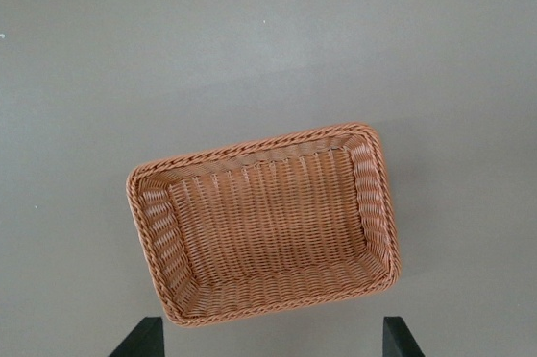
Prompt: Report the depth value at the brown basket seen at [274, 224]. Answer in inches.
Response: About 22.2 in.

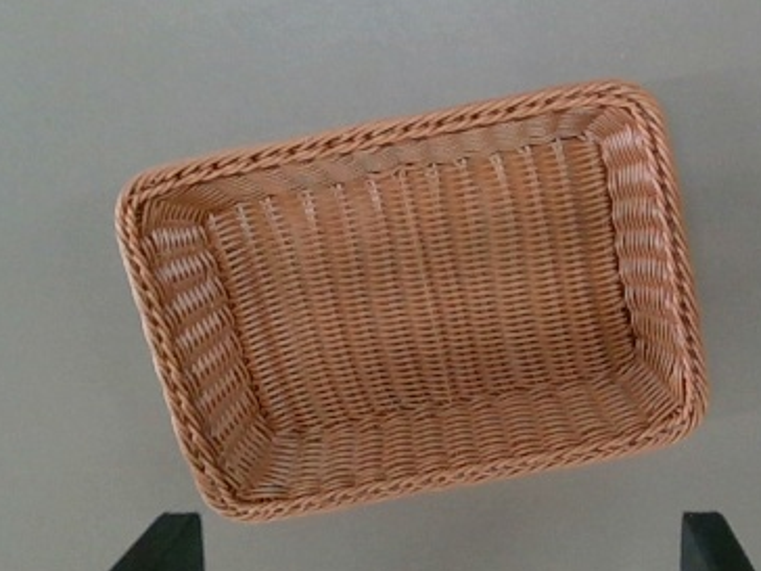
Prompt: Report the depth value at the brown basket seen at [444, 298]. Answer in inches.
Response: About 22.4 in.

